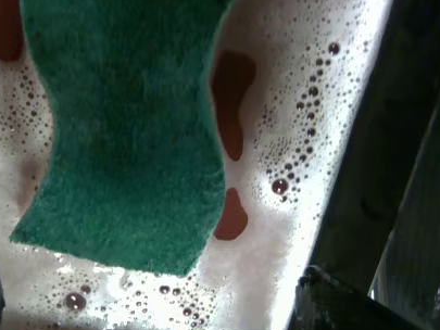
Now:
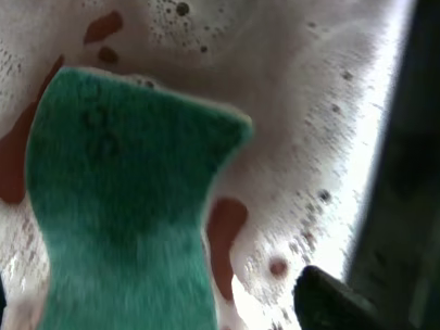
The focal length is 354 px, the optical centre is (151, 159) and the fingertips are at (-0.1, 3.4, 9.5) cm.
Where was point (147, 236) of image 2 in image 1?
[153, 74]
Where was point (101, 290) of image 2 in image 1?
[108, 130]
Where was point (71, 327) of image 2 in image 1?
[77, 174]
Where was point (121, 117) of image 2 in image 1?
out of view
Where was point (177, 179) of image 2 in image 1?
[184, 12]
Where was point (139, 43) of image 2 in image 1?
out of view
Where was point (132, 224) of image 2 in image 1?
[137, 57]
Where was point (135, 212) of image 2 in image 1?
[140, 45]
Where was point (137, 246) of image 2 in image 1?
[143, 83]
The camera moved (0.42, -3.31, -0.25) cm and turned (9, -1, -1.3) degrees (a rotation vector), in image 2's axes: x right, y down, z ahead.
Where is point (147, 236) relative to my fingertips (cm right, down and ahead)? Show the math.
In image 1: (153, 74)
Lens distortion: small
With the camera's turn undone = (153, 74) rotated by (-9, 1, 1.3) degrees = (160, 131)
Shift in y = 131 - 236 = -105 px
Pixels from centre = 131 - 159 = -28 px
Depth = (focal length * move down - pixels from centre * move ahead) / shift = (354 * (-3.31) - (-28) * (-0.25)) / (-105) = (-1171.74 - 7) / (-105) = -1178.74 / (-105) = 11.2 cm
Right of the camera = (x - centre x) * depth / focal length = (147 - 151) * 11.2 / 354 = -0.1 cm
Down from the camera = (y - centre y) * depth / focal length = (236 - 159) * 11.2 / 354 = 2.4 cm
Offset = (right, down, depth) - fingertips = (-0.1, 2.4, 11.2) - (-0.1, 3.4, 9.5) = (0.0, -1.0, 1.7) cm
Between the fingers? no
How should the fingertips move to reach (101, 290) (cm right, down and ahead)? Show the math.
In image 1: (108, 130)
Lens distortion: small
With the camera's turn undone = (108, 130) rotated by (-9, 1, 1.3) degrees = (114, 185)
Shift in y = 185 - 290 = -105 px
Pixels from centre = 185 - 159 = 26 px
Depth = (focal length * move down - pixels from centre * move ahead) / shift = (354 * (-3.31) - 26 * (-0.25)) / (-105) = (-1171.74 - (-6.5)) / (-105) = -1165.24 / (-105) = 11.1 cm
Right of the camera = (x - centre x) * depth / focal length = (101 - 151) * 11.1 / 354 = -1.6 cm
Down from the camera = (y - centre y) * depth / focal length = (290 - 159) * 11.1 / 354 = 4.1 cm
Offset = (right, down, depth) - fingertips = (-1.6, 4.1, 11.1) - (-0.1, 3.4, 9.5) = (-1.5, 0.7, 1.6) cm
Between the fingers? maybe
